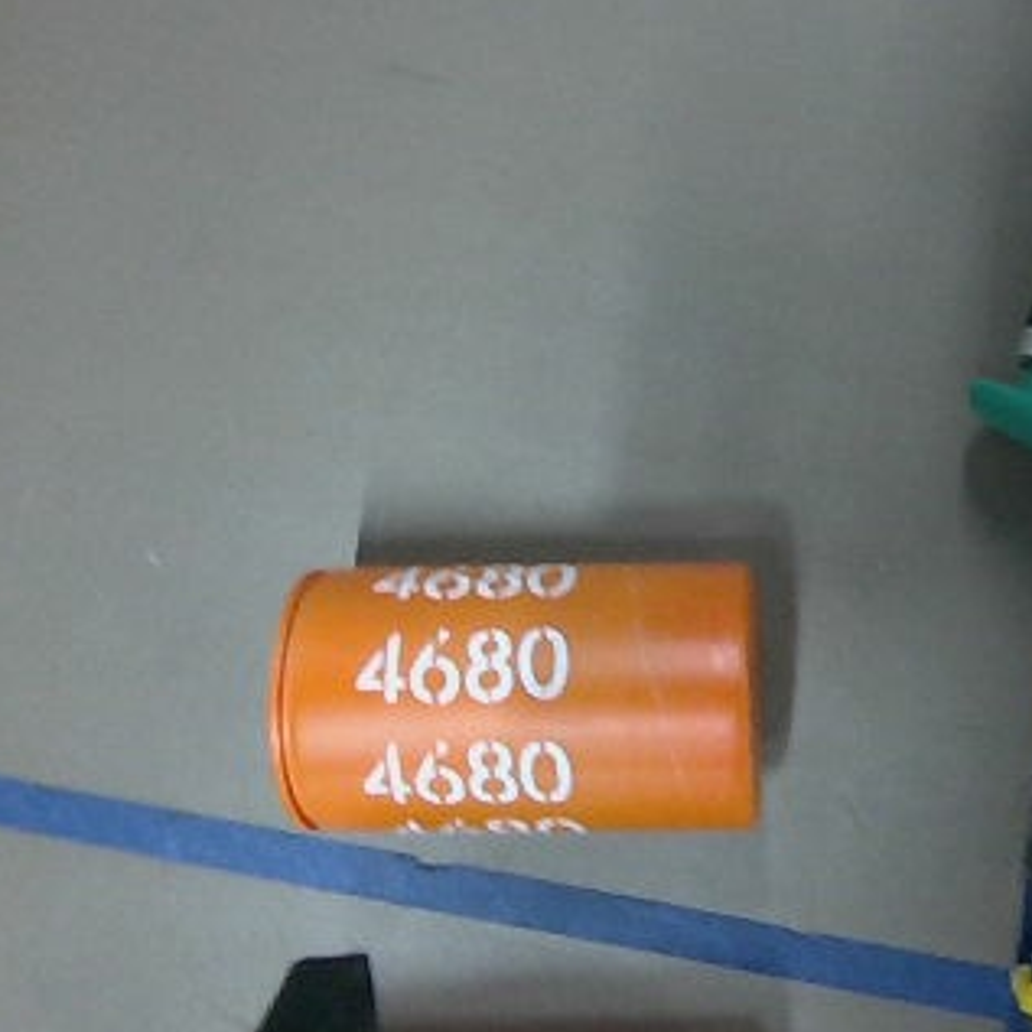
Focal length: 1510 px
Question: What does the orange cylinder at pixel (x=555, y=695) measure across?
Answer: Roughly 4.5 cm.

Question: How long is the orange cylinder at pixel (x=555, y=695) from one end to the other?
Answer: Approximately 8.1 cm.

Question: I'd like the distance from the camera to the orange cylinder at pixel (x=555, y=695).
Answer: About 24.9 cm from the camera.

